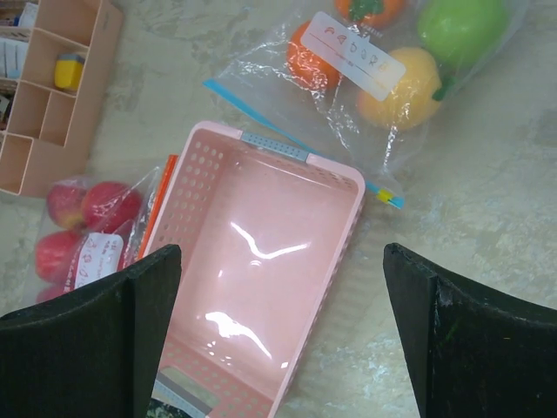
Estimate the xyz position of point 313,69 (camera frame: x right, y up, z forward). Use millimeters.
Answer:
(33, 160, 379)

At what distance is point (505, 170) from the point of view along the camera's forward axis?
1.151 feet

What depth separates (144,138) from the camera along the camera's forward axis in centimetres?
52.2

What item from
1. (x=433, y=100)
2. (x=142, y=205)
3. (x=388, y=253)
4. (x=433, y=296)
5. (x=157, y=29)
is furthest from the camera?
(x=157, y=29)

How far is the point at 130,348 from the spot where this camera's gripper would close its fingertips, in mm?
71

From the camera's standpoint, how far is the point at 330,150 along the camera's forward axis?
0.399 m

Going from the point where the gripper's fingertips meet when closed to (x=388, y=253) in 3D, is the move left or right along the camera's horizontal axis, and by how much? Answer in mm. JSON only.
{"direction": "right", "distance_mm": 45}

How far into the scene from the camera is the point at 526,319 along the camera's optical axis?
0.068 meters

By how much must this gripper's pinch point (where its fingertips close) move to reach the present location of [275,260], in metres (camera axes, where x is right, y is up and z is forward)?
(-0.010, -0.043, 0.279)

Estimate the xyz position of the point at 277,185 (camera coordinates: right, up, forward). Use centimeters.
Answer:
(-0.9, 3.5, 43.7)

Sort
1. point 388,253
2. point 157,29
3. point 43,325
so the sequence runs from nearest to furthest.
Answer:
point 43,325 → point 388,253 → point 157,29

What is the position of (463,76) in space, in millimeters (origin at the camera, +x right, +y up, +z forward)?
(178, 137, 336)

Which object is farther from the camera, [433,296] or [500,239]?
[500,239]

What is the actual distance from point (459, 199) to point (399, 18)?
0.200 m

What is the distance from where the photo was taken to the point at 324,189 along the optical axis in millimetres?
415

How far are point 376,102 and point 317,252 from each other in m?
0.181

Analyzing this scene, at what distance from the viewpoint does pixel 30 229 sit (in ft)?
1.943

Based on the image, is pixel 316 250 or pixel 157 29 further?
pixel 157 29

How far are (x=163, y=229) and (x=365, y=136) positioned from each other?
0.829 feet

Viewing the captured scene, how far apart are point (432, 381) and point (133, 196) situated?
0.435 metres

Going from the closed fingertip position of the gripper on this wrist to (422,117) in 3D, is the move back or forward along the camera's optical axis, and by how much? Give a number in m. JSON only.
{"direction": "forward", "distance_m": 0.184}

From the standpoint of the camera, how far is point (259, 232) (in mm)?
440

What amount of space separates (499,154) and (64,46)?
24.97 inches

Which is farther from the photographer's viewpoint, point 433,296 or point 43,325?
point 433,296

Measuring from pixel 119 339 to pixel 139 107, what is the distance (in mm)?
513

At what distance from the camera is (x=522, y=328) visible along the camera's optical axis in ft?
0.206

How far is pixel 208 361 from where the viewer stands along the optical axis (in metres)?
0.444
